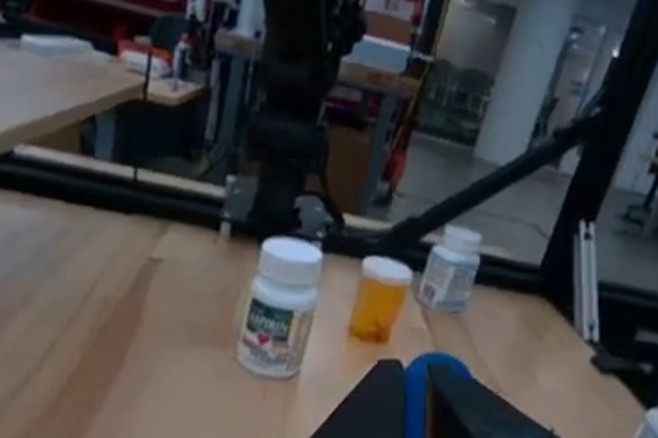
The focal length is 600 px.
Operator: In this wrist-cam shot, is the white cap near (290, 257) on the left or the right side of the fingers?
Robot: left
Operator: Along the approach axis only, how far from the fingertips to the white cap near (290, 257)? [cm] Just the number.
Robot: 30.1
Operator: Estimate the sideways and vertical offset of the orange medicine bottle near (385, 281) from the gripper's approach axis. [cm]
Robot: right: 0.5, then down: 11.5
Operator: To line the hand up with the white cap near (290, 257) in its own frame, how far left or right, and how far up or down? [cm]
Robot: left: 6.3, then down: 6.7
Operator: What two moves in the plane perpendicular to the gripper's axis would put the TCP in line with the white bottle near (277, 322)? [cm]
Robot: left: 7.4, then down: 11.2
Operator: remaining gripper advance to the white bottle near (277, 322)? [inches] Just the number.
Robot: 11.5
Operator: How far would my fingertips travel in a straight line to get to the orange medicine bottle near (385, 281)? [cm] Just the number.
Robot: 40.4
